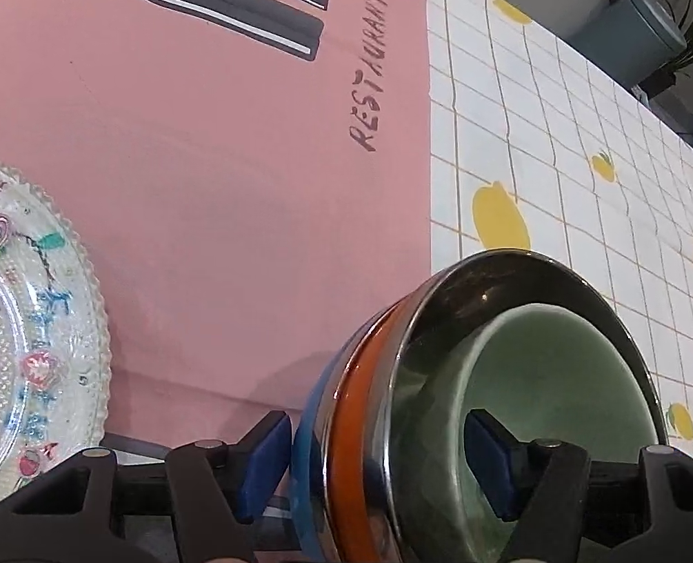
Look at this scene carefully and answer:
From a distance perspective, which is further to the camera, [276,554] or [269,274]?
[269,274]

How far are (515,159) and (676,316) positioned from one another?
20.2 cm

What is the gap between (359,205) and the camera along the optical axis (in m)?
0.240

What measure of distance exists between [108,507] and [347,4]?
0.324 metres

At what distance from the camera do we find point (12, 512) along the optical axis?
0.213 ft

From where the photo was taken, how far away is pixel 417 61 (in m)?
0.314

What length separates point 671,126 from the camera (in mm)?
1798

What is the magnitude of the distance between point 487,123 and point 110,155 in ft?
0.782

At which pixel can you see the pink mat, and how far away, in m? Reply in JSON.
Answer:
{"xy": [212, 129], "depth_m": 0.217}

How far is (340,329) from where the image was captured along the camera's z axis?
0.209 metres

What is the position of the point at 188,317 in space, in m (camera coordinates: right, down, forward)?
(-0.057, 0.013, 0.180)

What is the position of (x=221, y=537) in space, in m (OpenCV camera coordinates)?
(-0.019, 0.037, 0.068)

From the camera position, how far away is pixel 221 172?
0.211 m

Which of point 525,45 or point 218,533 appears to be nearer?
point 218,533

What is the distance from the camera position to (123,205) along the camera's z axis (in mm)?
183

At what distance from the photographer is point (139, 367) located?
0.539 feet

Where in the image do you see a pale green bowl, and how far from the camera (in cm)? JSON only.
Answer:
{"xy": [556, 377], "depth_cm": 16.2}

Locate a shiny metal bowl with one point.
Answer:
[432,336]

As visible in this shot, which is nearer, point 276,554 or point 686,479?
point 686,479

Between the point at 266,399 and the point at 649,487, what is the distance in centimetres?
13.6
